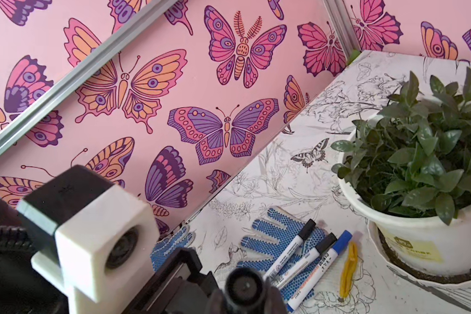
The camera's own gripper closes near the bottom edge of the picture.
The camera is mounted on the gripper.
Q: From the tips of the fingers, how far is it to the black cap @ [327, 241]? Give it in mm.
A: 370
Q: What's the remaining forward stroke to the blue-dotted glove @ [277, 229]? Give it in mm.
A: 338
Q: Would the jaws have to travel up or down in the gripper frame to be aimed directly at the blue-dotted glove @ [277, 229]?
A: down
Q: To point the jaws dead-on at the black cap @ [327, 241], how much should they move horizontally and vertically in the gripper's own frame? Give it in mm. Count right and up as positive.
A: [132, -230]
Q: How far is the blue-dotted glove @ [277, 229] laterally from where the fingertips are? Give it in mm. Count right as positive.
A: 67
